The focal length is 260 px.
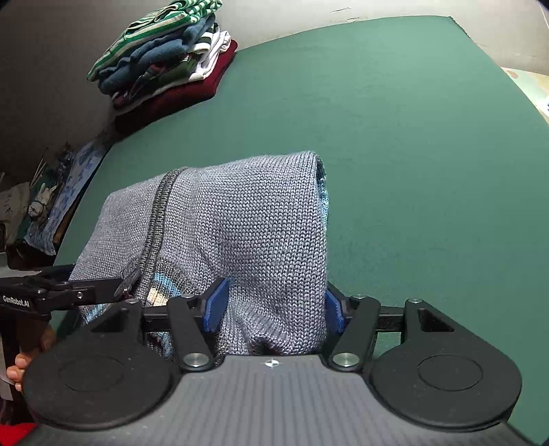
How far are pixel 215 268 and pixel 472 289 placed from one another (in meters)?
0.170

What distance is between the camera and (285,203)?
14.9 cm

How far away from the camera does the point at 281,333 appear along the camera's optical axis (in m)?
0.120

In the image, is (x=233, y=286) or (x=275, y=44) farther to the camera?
(x=275, y=44)

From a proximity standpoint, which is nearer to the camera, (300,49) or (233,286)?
(233,286)

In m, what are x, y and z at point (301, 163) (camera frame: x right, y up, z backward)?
(0.017, 0.038, -0.160)

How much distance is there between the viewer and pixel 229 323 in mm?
131

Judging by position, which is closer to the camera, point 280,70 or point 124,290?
point 124,290

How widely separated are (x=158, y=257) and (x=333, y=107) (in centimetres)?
24.2

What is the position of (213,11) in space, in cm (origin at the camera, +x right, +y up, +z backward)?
(-12.0, 41.4, -36.2)

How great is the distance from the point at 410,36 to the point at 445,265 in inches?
16.25

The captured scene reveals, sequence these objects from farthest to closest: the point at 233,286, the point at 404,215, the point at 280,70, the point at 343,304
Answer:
the point at 280,70 → the point at 404,215 → the point at 233,286 → the point at 343,304

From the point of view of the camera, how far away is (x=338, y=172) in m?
0.219

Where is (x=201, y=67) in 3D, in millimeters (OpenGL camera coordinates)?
(-134, 285, -393)

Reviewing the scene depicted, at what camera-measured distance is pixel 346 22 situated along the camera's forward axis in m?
0.423

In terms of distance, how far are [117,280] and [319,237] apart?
14.5 cm

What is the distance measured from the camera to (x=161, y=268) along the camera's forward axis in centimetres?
16.5

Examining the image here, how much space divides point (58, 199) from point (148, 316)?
744mm

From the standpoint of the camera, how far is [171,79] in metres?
0.376

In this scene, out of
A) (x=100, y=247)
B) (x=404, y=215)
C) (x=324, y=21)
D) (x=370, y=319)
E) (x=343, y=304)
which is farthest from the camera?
(x=324, y=21)

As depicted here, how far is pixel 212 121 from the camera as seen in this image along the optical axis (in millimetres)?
353

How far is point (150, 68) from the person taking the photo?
34.6cm

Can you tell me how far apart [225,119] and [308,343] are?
0.318m
